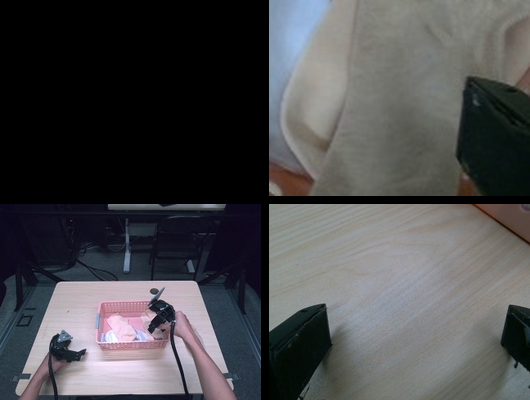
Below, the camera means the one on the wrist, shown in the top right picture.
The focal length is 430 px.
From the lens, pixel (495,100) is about 9.4 cm away.
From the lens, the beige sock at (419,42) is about 16.5 cm away.
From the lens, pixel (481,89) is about 9.8 cm away.
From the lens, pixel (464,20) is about 16.7 cm away.
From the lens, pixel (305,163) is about 16.8 cm away.
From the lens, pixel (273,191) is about 16.2 cm away.
